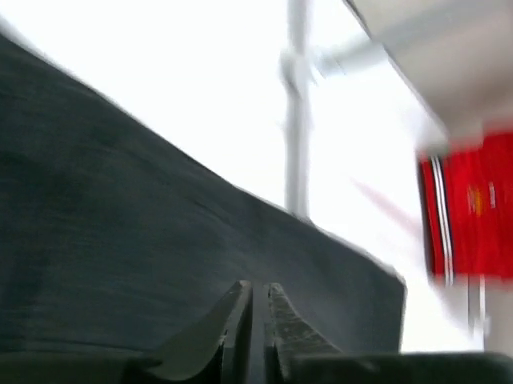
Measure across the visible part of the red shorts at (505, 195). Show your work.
True span: about 23.0 cm
Opposite edges: (502, 133), (509, 278)
Apparent span = sqrt((509 - 502)^2 + (278 - 133)^2) = 145 px
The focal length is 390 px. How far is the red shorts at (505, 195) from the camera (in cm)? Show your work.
Distance from the camera = focal length * true span / apparent span = 390 * 23.0 / 145 = 61.9 cm
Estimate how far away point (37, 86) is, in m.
0.20
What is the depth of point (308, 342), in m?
0.09
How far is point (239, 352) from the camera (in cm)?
9.9
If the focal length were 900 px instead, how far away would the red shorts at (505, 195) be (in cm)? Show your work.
Distance from the camera = focal length * true span / apparent span = 900 * 23.0 / 145 = 142.8 cm
